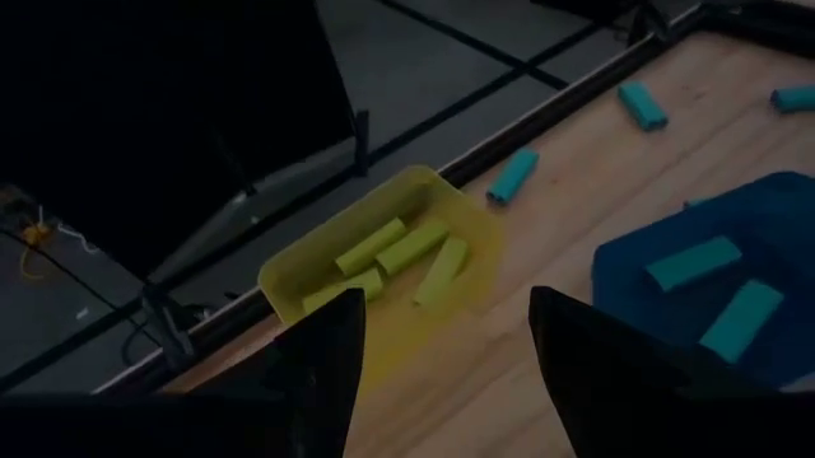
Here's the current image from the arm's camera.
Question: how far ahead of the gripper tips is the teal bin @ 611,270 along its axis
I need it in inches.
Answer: 7.4 inches.

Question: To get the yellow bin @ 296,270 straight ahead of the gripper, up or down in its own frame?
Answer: Down.

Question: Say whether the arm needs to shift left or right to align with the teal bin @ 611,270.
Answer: Right.

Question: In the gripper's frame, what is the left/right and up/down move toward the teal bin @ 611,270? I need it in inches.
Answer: 5.6 inches to the right, 3.1 inches down.

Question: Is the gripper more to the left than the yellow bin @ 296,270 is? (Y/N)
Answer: N.

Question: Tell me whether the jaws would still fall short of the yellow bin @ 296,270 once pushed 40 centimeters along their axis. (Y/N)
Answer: N.

